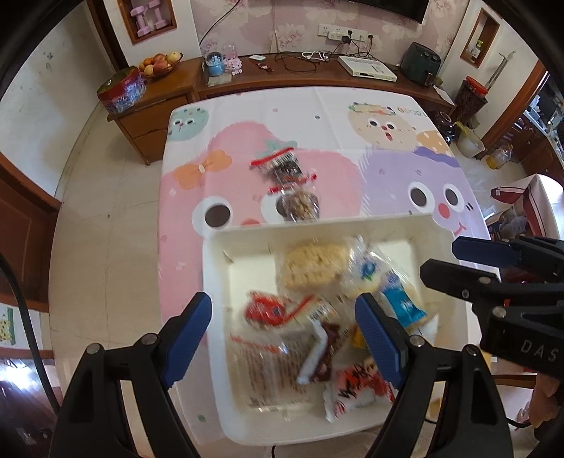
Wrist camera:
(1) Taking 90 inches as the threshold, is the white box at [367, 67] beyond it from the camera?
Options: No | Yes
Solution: No
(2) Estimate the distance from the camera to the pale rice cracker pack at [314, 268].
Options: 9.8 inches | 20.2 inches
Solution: 9.8 inches
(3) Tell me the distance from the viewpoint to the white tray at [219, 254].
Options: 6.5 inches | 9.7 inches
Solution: 9.7 inches
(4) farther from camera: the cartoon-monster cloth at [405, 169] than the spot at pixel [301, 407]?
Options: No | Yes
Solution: Yes
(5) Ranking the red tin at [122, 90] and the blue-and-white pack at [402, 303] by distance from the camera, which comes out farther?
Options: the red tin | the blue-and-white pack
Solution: the red tin
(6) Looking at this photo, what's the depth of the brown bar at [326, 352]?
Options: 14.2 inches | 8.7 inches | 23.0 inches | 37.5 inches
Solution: 8.7 inches
